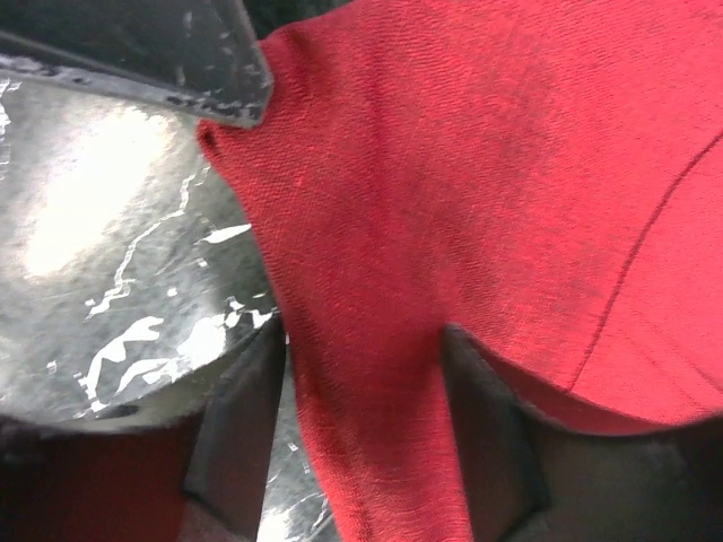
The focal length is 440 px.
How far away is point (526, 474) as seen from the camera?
0.237ft

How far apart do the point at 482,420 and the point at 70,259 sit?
0.131m

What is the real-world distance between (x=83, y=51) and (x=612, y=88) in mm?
144

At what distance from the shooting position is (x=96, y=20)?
0.220ft

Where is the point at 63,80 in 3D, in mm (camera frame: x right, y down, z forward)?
(-47, -31, 69)

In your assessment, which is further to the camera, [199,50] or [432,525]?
[432,525]

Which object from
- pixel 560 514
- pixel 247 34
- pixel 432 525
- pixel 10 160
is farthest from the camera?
pixel 432 525

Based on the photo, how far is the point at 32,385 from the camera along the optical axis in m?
0.146

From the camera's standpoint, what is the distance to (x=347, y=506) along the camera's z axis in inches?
6.00

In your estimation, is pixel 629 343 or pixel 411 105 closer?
pixel 411 105

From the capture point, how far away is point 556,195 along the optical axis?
0.482ft

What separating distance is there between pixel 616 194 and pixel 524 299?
0.048 m

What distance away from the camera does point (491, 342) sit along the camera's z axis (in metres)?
0.156

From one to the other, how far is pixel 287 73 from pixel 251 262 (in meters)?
0.060

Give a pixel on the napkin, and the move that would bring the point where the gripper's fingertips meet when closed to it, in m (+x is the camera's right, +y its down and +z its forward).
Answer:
(475, 169), offset (0.036, -0.053, -0.010)

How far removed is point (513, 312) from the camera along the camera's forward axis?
15.5 cm

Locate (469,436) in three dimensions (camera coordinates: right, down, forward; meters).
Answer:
(0.026, 0.041, 0.112)

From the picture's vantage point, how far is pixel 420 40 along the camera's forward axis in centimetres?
12.4
